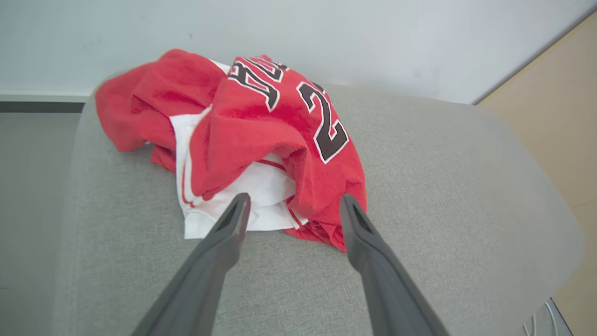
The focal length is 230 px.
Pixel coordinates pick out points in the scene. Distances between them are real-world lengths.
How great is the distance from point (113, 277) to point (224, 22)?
0.502m

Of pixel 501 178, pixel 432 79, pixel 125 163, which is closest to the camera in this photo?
pixel 125 163

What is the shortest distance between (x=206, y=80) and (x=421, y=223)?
0.279m

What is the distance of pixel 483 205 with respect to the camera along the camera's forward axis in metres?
0.336

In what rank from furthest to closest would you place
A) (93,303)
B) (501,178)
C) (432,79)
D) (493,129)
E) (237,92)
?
(432,79) > (493,129) > (501,178) > (93,303) > (237,92)

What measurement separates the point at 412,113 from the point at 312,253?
12.38 inches

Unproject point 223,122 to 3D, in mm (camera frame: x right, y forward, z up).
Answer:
(-43, 131, 37)

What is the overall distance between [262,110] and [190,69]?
0.077 meters

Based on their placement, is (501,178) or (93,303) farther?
(501,178)

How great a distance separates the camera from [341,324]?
0.205m

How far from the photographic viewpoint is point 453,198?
1.054ft

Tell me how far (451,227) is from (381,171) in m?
0.115

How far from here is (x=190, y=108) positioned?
17.2cm

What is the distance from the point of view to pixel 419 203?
296 mm

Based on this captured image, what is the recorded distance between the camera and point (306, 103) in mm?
160

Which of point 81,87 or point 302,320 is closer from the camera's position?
point 302,320

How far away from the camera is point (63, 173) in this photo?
19.05 inches

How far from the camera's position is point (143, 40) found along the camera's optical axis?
0.461 metres

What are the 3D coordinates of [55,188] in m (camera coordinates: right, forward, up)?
(-0.523, 0.470, -0.006)

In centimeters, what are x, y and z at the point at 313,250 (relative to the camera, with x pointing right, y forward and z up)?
(1.5, 22.9, -6.5)

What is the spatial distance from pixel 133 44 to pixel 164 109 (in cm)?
45.4

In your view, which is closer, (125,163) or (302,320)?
(302,320)

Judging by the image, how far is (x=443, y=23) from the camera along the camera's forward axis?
1.793ft
